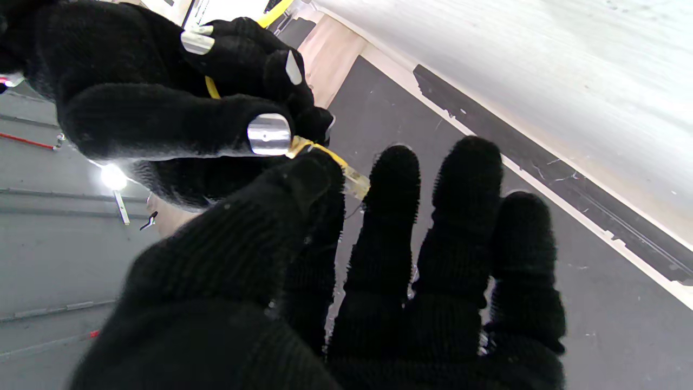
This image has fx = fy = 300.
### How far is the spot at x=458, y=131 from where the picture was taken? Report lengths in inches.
roughly 24.0 in

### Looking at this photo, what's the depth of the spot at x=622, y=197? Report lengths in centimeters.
roughly 45.2 cm

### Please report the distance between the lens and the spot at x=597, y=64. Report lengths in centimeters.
roughly 22.3 cm

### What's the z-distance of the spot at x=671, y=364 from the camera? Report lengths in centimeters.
roughly 41.3 cm

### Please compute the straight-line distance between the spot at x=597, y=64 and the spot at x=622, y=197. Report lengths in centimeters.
roughly 34.5 cm

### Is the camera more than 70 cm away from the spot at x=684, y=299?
no

